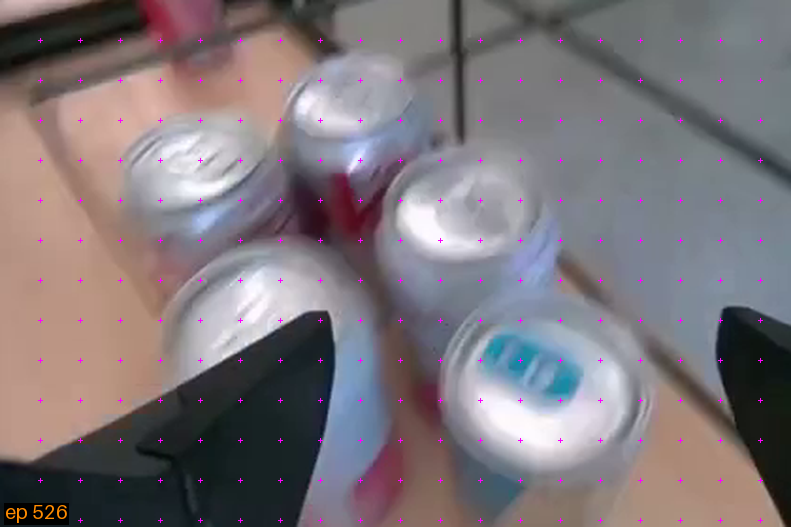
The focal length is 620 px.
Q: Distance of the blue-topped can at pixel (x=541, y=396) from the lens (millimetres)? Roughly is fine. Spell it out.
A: One hundred forty-seven millimetres
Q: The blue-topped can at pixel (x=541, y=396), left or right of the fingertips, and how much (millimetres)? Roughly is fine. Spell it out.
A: Eight millimetres right
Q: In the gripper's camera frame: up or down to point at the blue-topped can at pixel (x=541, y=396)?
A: Down
